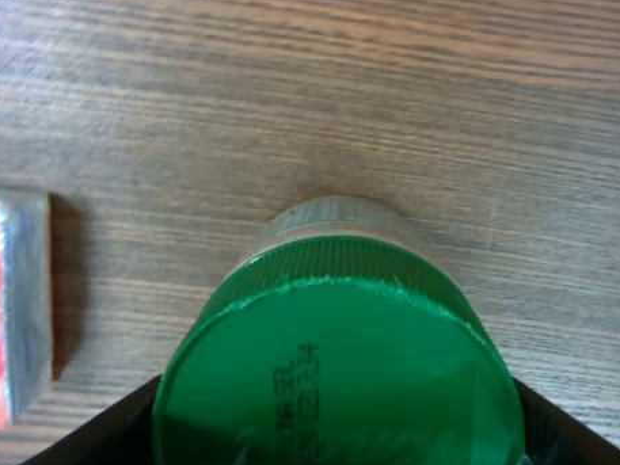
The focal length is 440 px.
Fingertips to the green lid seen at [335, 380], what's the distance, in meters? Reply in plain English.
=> The gap between the jaw tips and the green lid seen at [335, 380] is about 0.025m.
